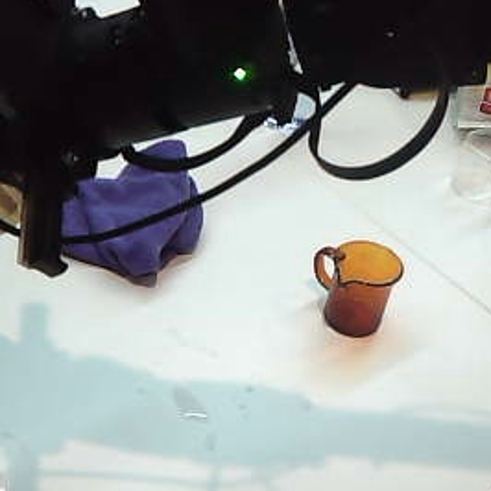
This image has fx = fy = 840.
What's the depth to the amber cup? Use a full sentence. From where the picture was taken, the amber cup is about 69.1 centimeters away.
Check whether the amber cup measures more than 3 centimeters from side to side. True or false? true
